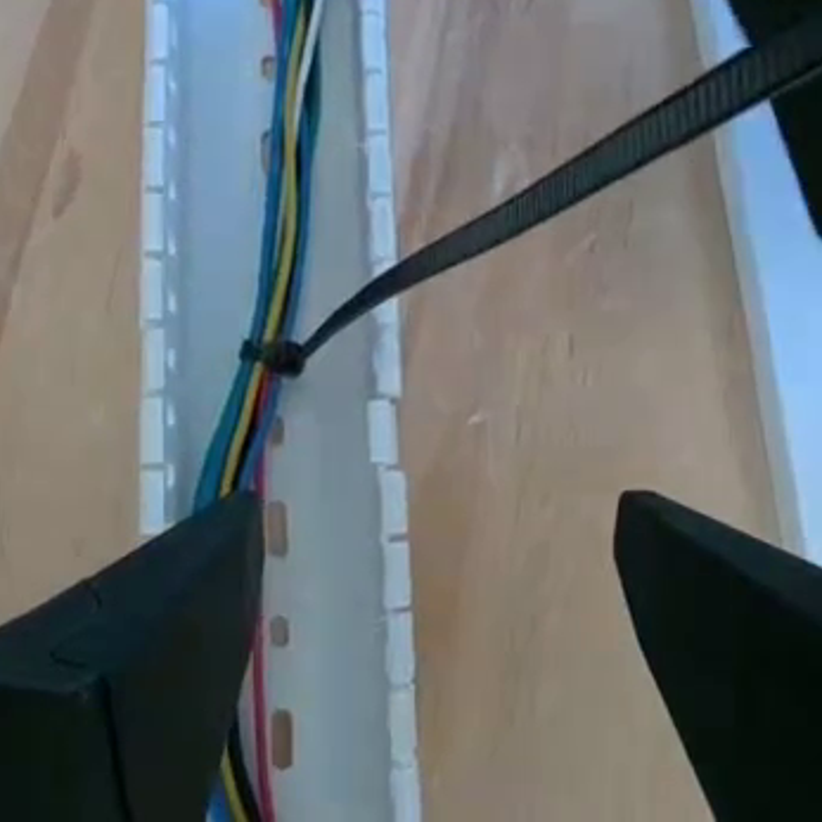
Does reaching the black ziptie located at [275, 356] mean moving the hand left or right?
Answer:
left
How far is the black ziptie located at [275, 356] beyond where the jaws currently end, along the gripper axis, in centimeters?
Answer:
9.3
